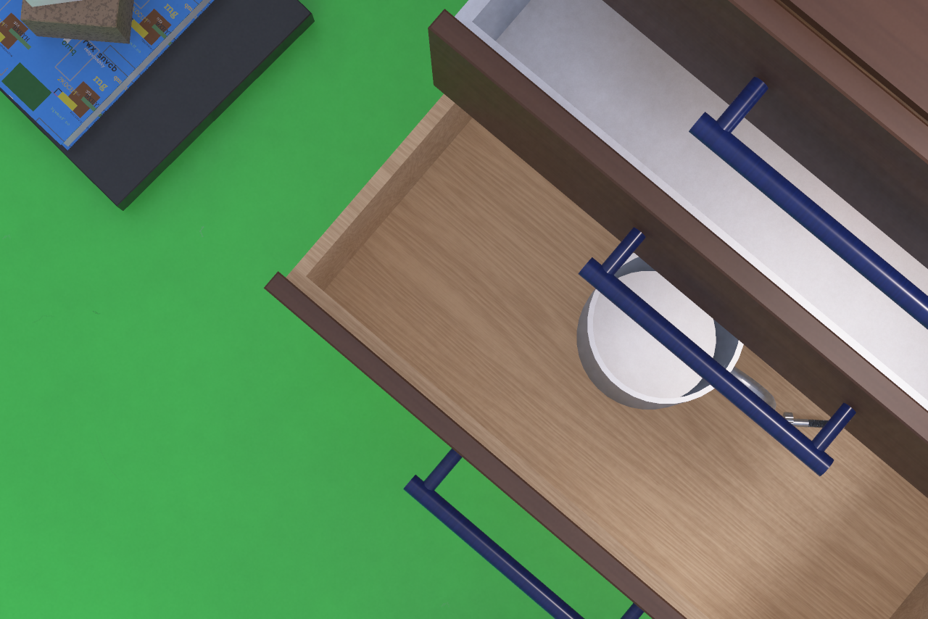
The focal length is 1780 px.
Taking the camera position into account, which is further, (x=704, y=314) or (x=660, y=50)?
(x=704, y=314)

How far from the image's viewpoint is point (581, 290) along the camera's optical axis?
1.08 metres

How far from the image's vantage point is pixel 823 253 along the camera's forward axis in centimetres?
94.5

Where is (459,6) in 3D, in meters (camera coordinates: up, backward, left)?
(0.212, -1.249, 0.003)

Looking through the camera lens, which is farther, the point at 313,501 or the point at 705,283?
the point at 313,501

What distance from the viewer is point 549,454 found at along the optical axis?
1.07 m

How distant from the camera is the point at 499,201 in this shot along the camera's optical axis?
1.09 metres

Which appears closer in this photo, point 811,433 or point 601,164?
point 601,164

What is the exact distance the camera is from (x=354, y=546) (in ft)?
3.99

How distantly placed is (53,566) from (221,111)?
33.3cm

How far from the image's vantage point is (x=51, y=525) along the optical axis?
1219mm

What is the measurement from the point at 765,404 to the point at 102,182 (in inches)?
21.21

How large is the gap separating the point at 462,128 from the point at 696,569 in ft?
0.99

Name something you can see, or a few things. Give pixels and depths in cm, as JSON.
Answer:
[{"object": "bolt", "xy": [804, 421], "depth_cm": 106.6}]

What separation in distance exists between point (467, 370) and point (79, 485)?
1.027 feet

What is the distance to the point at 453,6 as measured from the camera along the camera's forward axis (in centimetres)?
124.9

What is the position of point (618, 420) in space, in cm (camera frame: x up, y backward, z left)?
(-6.7, -107.5, -9.3)

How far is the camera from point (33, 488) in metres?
1.22
